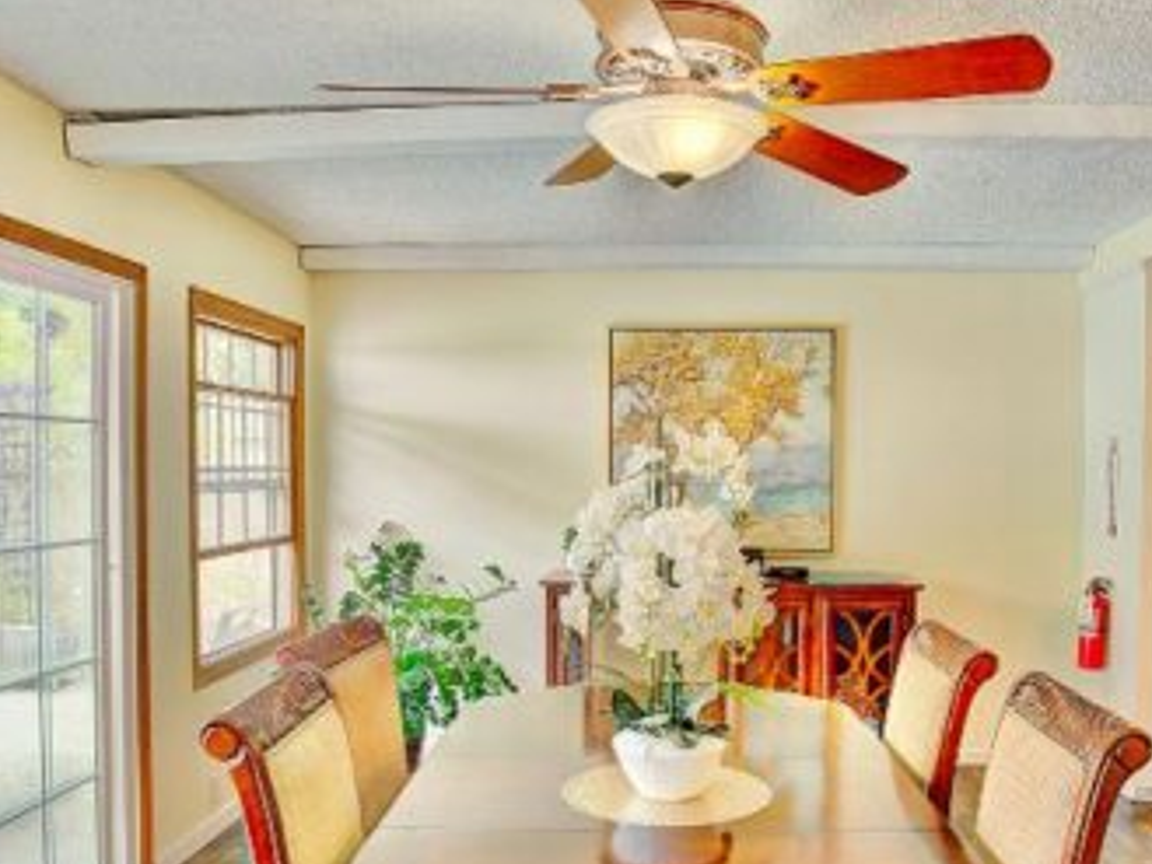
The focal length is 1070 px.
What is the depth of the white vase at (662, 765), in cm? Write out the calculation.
Edge pixels: (612, 752), (723, 762)
True size: about 19.8 cm
Size in pixels = sqrt((723 - 612)^2 + (762 - 752)^2) = 111 px
Distance from the camera = focal length * true size / size in pixels = 1070 * 19.8 / 111 = 190.9 cm
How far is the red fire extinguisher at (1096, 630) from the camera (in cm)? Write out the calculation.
Edge pixels: (1097, 577), (1091, 672)
True size: about 41.0 cm
Size in pixels = sqrt((1097 - 1091)^2 + (672 - 577)^2) = 95 px
Distance from the camera = focal length * true size / size in pixels = 1070 * 41.0 / 95 = 461.8 cm
